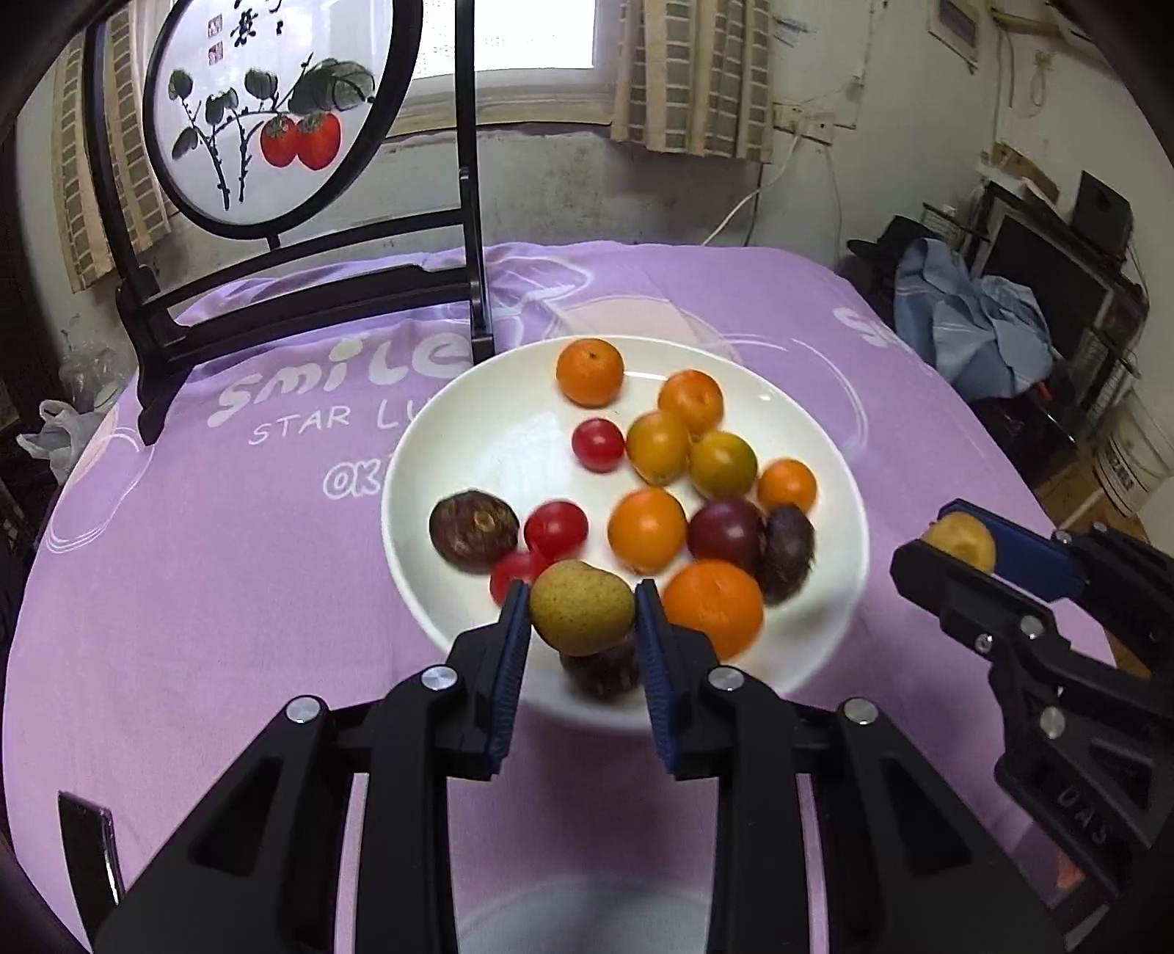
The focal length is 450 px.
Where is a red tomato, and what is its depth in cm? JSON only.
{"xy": [596, 442], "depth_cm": 24.7}
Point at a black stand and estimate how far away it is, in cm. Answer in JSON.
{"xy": [218, 332], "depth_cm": 30.5}
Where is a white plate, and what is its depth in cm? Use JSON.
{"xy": [495, 432], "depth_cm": 27.1}
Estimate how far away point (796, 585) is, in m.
0.186
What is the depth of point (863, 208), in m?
0.898
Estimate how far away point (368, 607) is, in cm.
20.2
